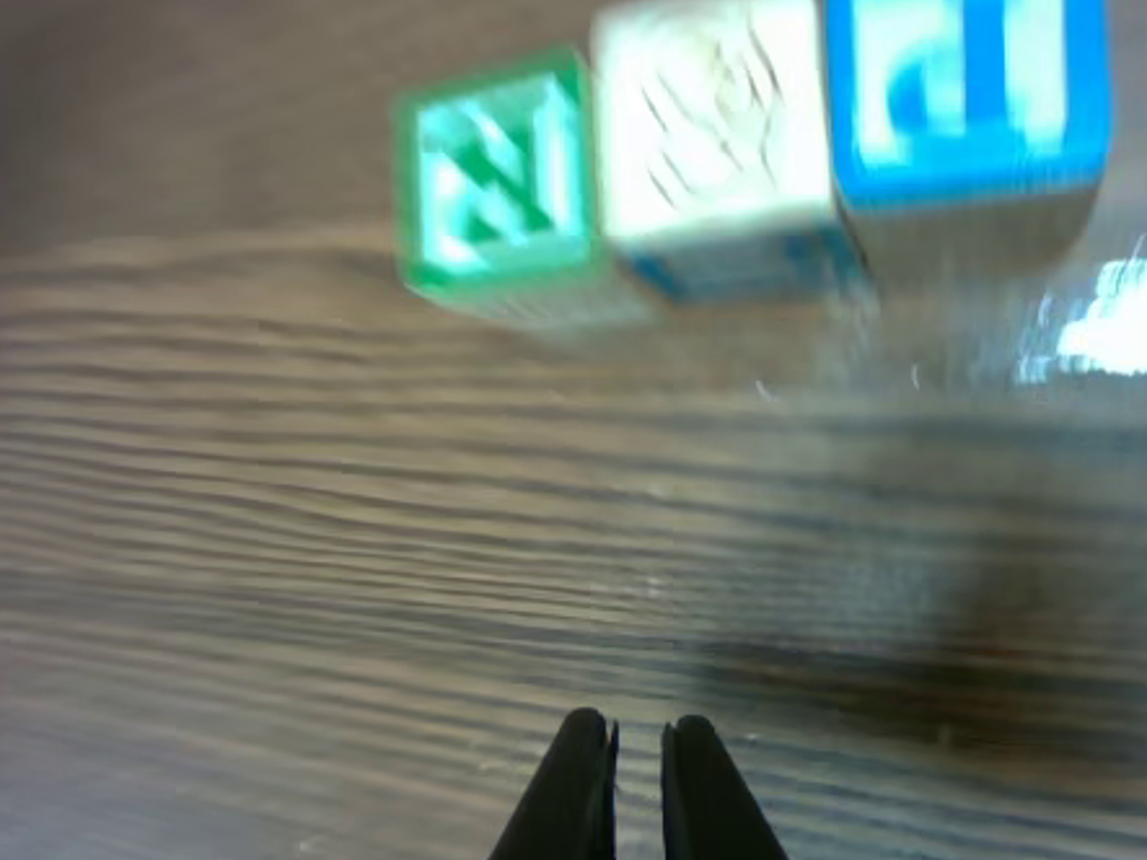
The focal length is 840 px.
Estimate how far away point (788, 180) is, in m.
0.101
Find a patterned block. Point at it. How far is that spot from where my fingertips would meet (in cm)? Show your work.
Where the fingertips would meet: at (663, 758), depth ≈ 9.5 cm
Patterned block: at (721, 211), depth ≈ 10.4 cm
Forward = object depth − fingertip depth = 10.4 − 9.5 = 0.9 cm
Right of the fingertips ≈ 0.7 cm
Down from the fingertips ≈ -6.4 cm
Straight-line distance = √(forward² + right² + down²) = √(0.9² + 0.7² + (-6.4)²) = 6.5 cm
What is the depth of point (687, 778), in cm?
7.7
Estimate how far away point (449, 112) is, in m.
0.119
